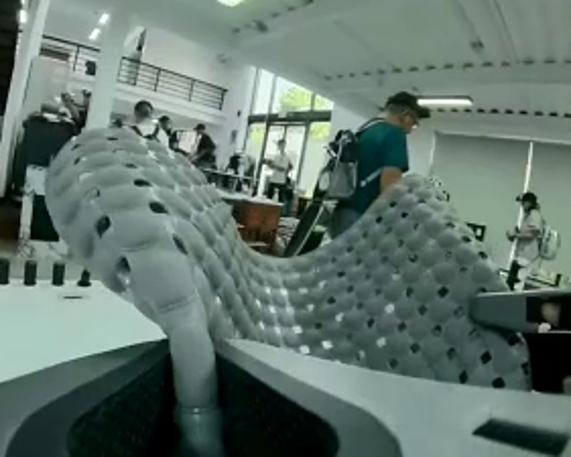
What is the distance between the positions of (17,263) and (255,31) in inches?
137.77

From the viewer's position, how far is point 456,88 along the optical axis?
11.766ft

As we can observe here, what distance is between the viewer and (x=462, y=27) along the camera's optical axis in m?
2.577

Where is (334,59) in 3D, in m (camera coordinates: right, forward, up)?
(0.749, 3.888, 2.231)

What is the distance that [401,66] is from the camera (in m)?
3.722

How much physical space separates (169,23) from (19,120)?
6.962 ft

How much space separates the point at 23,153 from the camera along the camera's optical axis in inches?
93.70

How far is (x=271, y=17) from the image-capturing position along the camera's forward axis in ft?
9.719

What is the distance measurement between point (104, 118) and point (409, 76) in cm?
387.4

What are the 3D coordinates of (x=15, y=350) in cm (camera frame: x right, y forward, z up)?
(-60.0, 52.2, -31.4)

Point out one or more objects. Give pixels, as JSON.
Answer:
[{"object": "mat", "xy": [218, 271]}]

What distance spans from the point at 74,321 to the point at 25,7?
4060 mm

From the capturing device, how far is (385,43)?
3.246m

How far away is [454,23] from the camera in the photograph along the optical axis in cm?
254.8

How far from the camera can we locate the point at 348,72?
4.233 metres
